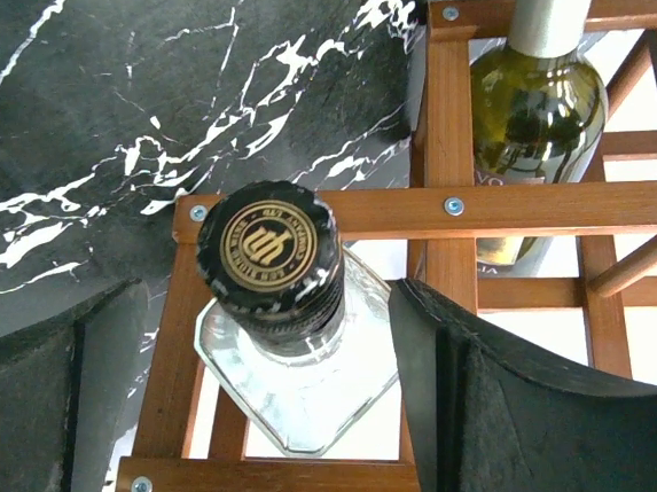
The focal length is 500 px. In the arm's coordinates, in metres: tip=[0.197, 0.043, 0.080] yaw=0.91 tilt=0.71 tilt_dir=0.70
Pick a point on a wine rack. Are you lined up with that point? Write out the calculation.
Wine rack: at (588, 207)
Going straight down, the gripper lands at: (140, 146)
Offset right in the image ≈ 0.121 m
Offset up in the image ≈ -0.020 m
Image right, in the arm's axes = (cos(yaw), sin(yaw)) = (cos(0.91), sin(0.91)) = (0.614, 0.790)
Image up, in the arm's axes = (-sin(yaw), cos(yaw)) = (-0.790, 0.614)
Move = offset right * image right + offset up * image up = 0.121 * (0.614, 0.790) + (-0.020) * (-0.790, 0.614) = (0.090, 0.083) m
Goal = tip + move = (0.197, 0.043) + (0.090, 0.083) = (0.287, 0.126) m
Length of the move = sqrt(0.090^2 + 0.083^2) = 0.122 m
Lined up (within 0.02 m)? 0.122 >= 0.02, so no
